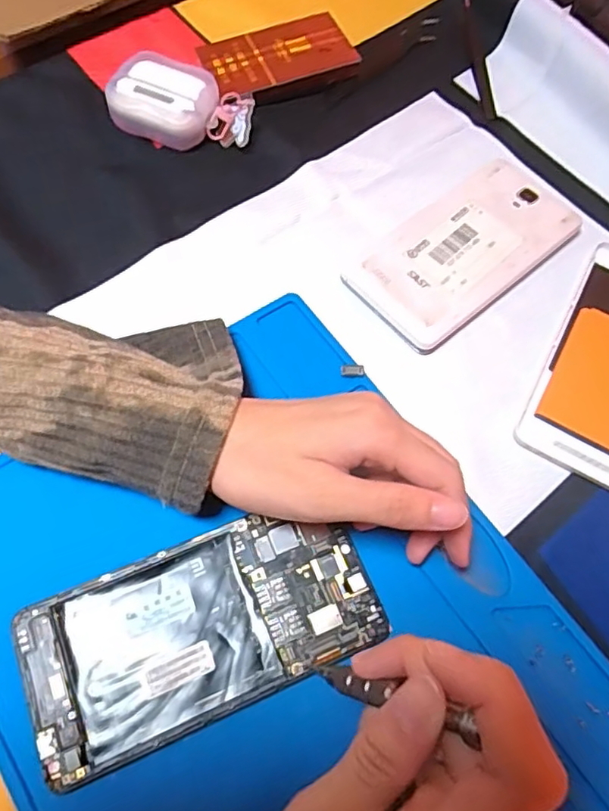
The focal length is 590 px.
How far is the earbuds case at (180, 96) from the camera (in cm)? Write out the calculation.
Edges: (106, 83), (251, 131)
True size across the line of sight ≈ 9.8 cm
Apparent size = √((251 - 106)² + (131 - 83)²) = 153 px
Depth = focal length · true size / apparent size = 590 · 9.8 / 153 = 37.8 cm
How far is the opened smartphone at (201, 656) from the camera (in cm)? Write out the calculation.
Edges: (28, 707), (358, 555)
True size across the line of sight ≈ 15.7 cm
Apparent size = √((358 - 28)² + (707 - 555)²) = 363 px
Depth = focal length · true size / apparent size = 590 · 15.7 / 363 = 25.5 cm
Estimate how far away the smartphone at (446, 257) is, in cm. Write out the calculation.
Edges: (381, 318), (542, 185)
True size across the line of sight ≈ 12.3 cm
Apparent size = √((542 - 381)² + (318 - 185)²) = 209 px
Depth = focal length · true size / apparent size = 590 · 12.3 / 209 = 34.7 cm
